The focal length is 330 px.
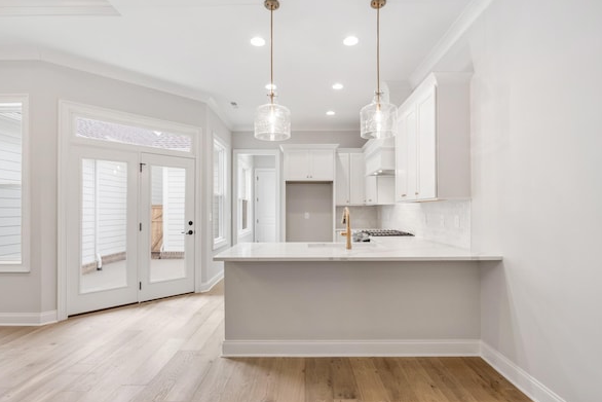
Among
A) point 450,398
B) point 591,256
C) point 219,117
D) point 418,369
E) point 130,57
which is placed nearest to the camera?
point 591,256

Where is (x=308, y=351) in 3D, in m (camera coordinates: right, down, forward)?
(0.06, 1.23, 2.67)

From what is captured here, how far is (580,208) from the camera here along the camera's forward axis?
67.5 inches

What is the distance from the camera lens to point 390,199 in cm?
503

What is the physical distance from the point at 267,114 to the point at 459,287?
209 cm

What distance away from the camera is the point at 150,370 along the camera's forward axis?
243 centimetres

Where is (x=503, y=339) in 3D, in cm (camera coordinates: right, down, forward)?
(147, 100, 237)

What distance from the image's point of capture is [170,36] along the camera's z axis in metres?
3.23

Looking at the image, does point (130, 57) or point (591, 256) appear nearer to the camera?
point (591, 256)

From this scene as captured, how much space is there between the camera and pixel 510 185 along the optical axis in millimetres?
2288

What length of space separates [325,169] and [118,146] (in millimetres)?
3304

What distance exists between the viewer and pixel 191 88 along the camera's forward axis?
456 cm

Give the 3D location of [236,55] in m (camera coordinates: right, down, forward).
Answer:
(-0.69, -1.57, 3.59)

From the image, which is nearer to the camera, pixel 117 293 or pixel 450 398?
pixel 450 398

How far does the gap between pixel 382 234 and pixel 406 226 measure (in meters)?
0.40

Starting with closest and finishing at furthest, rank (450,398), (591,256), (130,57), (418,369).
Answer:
1. (591,256)
2. (450,398)
3. (418,369)
4. (130,57)

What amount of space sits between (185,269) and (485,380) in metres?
3.75

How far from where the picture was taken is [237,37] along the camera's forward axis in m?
3.24

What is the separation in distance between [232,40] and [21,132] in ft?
8.29

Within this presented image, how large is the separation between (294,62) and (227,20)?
964 mm

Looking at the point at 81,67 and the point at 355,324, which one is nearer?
the point at 355,324

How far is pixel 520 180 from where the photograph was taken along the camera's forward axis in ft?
7.16

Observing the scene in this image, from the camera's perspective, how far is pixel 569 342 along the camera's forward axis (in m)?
1.79
